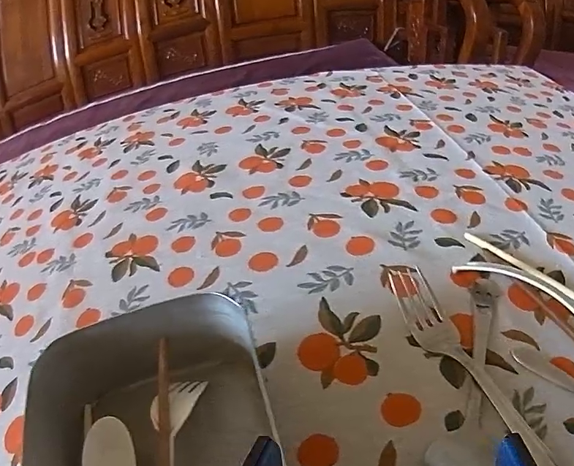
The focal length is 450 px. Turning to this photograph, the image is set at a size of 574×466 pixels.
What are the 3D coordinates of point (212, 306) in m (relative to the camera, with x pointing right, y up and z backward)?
(-0.039, -0.036, -0.227)

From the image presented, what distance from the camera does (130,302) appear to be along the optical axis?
0.313 metres

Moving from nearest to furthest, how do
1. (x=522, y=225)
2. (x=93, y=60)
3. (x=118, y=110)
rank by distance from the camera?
1. (x=522, y=225)
2. (x=118, y=110)
3. (x=93, y=60)

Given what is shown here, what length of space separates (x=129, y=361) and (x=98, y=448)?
5.4 centimetres

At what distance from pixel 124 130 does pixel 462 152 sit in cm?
44.5

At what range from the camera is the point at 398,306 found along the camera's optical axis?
0.897ft

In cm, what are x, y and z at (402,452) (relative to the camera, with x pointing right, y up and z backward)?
(5.4, -10.7, -19.5)

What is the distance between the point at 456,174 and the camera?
396 mm

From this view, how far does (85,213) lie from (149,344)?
0.252 meters

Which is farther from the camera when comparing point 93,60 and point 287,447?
point 93,60

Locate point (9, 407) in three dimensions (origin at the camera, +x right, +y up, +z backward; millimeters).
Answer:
(-201, -103, -253)

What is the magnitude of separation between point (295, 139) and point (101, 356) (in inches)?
12.64

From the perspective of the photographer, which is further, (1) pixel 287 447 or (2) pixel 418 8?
(2) pixel 418 8

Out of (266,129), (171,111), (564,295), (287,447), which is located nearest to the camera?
(287,447)

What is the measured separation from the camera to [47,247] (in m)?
0.396

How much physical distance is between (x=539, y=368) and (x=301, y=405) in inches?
5.45

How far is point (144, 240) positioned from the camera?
1.216ft

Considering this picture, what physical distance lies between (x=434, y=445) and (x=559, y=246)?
20.3cm

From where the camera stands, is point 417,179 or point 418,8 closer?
point 417,179

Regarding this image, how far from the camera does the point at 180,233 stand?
0.370 meters

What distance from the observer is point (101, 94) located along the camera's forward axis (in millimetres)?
1214

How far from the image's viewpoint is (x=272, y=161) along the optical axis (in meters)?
0.450

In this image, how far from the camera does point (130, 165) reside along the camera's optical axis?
1.639ft
